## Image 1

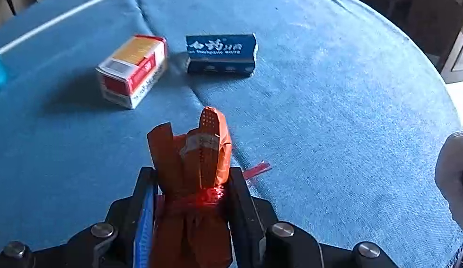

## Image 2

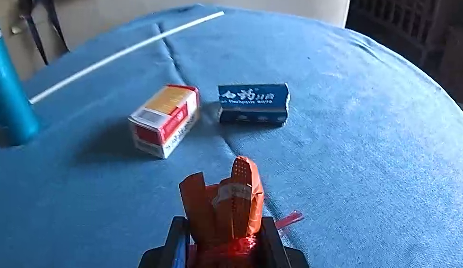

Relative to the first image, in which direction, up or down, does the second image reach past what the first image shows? up
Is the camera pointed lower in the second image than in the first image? no
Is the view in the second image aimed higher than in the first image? yes
